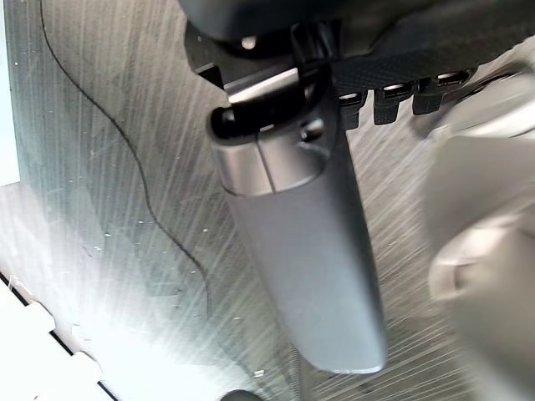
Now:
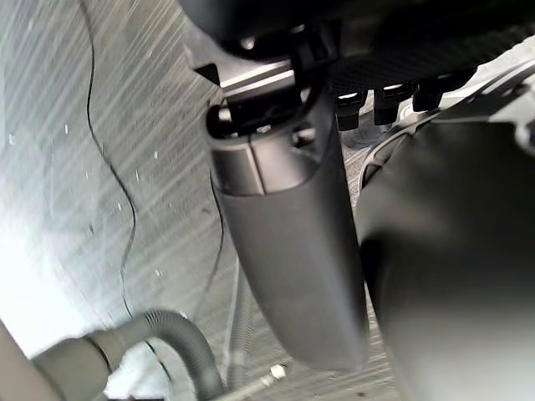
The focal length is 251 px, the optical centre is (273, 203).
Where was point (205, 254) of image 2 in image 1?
[267, 301]
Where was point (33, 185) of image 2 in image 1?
[132, 264]
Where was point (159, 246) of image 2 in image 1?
[230, 298]
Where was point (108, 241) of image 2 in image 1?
[193, 298]
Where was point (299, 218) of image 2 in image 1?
moved
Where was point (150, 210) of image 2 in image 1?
[214, 271]
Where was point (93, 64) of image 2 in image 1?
[142, 173]
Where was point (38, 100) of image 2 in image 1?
[116, 206]
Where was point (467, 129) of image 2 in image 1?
moved
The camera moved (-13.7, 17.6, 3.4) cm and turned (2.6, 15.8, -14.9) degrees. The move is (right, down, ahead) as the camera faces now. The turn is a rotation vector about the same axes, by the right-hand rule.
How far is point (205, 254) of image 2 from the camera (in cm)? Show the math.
Match in image 1: (267, 301)
Lens distortion: small
Corrected for the turn = (267, 301) rotated by (-2.6, -15.8, 14.9) degrees = (166, 306)
Disparity in y = 306 - 254 = 52 px
Pixels from centre = 306 - 203 = 103 px
Depth = (focal length × move down - pixels from centre × move ahead) / disparity = (251 × 17.6 - 103 × 3.4) / 52 = (4417.6 - 350.2) / 52 = 4067.4 / 52 = 78.2 cm
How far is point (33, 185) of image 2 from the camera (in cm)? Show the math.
Match in image 1: (132, 264)
Lens distortion: small
Corrected for the turn = (132, 264) rotated by (-2.6, -15.8, 14.9) degrees = (2, 234)
Disparity in y = 234 - 185 = 49 px
Pixels from centre = 234 - 203 = 31 px
Depth = (focal length × move down - pixels from centre × move ahead) / disparity = (251 × 17.6 - 31 × 3.4) / 49 = (4417.6 - 105.4) / 49 = 4312.2 / 49 = 88.0 cm
